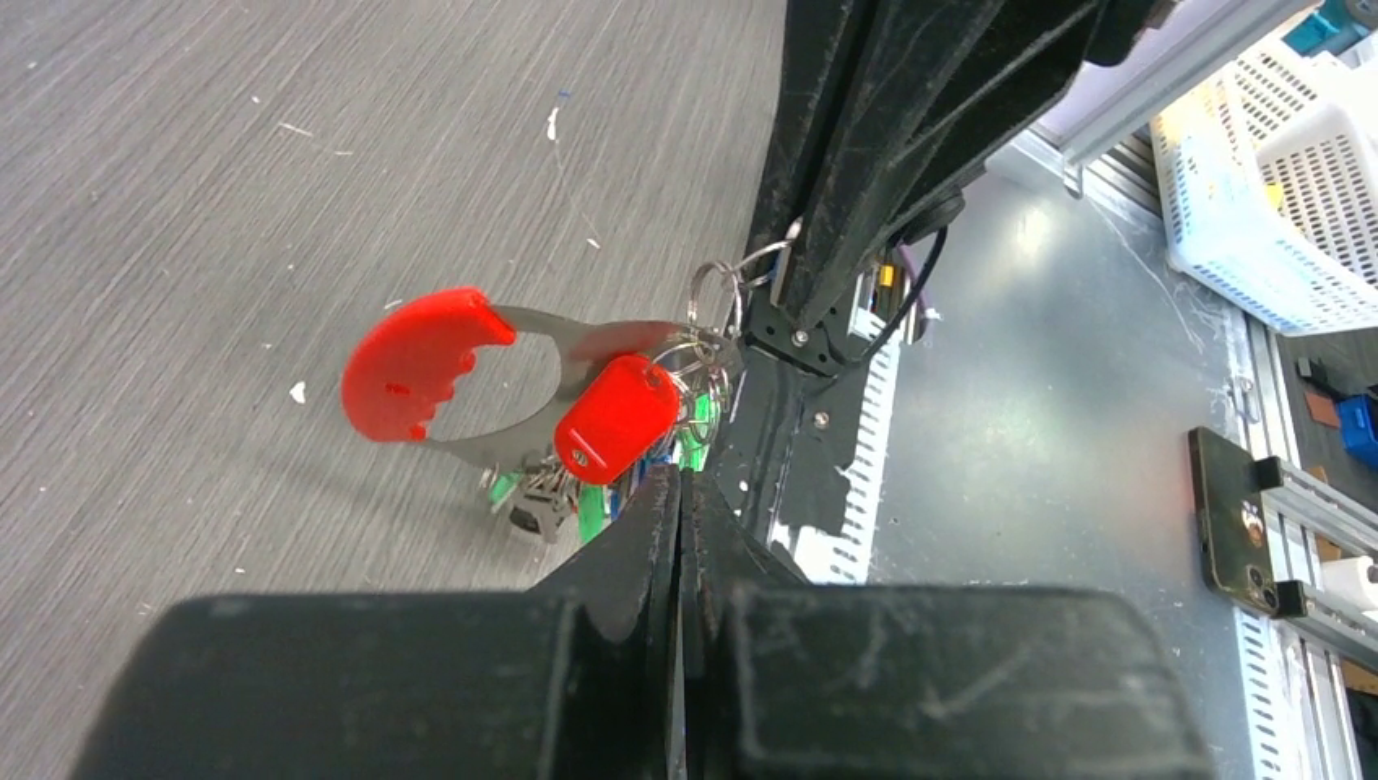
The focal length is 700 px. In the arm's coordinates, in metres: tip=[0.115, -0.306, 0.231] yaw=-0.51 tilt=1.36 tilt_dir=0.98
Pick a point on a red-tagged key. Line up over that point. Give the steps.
Red-tagged key: at (616, 415)
Where the gripper would land: (502, 626)
Offset right in the image: about -0.006 m (measured in the arm's xy plane; from this camera angle, the point appears right of the landing spot)
Offset up in the image: about 0.027 m
Image right, in the arm's axes = (cos(yaw), sin(yaw)) = (cos(-0.51), sin(-0.51)) = (0.873, -0.488)
Image up, in the arm's axes = (-sin(yaw), cos(yaw)) = (0.488, 0.873)
Move = offset right * image right + offset up * image up = -0.006 * (0.873, -0.488) + 0.027 * (0.488, 0.873) = (0.008, 0.026) m
Goal = tip + move = (0.115, -0.306) + (0.008, 0.026) = (0.123, -0.280) m
Length of the move = sqrt(0.008^2 + 0.026^2) = 0.027 m
Already lined up (within 0.02 m)? 0.027 >= 0.02, so no
